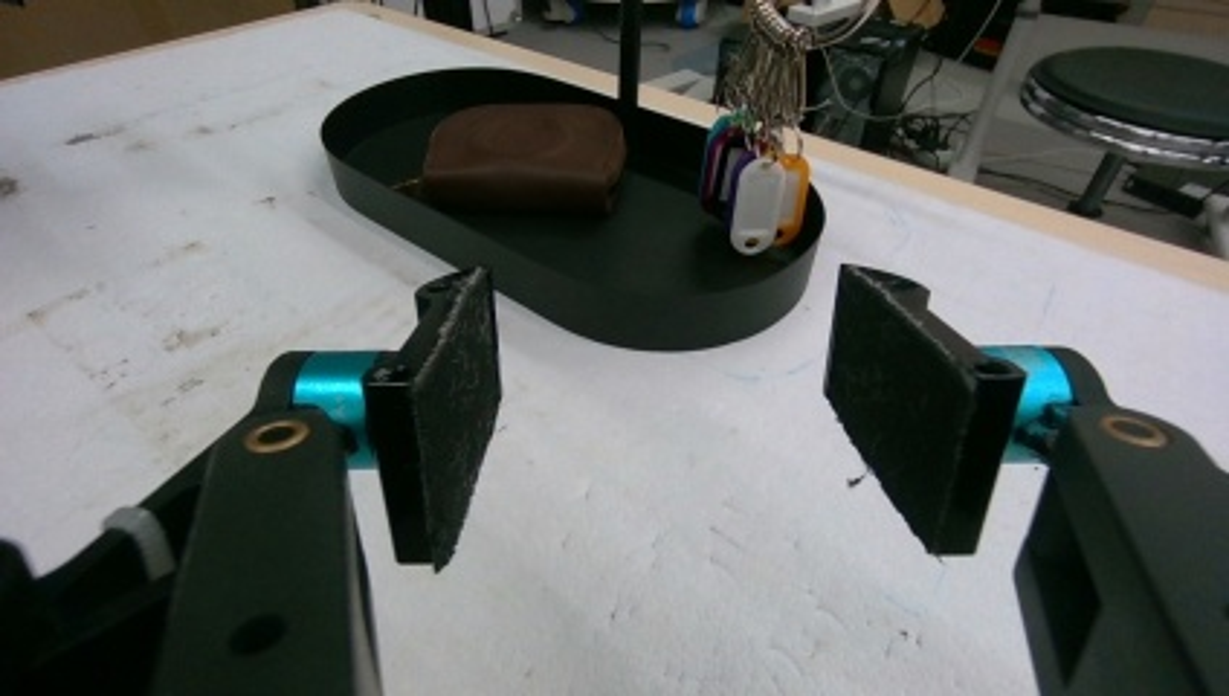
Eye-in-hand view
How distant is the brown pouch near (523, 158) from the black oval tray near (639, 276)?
A string stretched from the black oval tray near (639, 276) to the brown pouch near (523, 158) would measure 9 cm.

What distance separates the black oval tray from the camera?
From the lens, the black oval tray is about 30 cm away.

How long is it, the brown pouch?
The longest measurement of the brown pouch is around 11 cm.

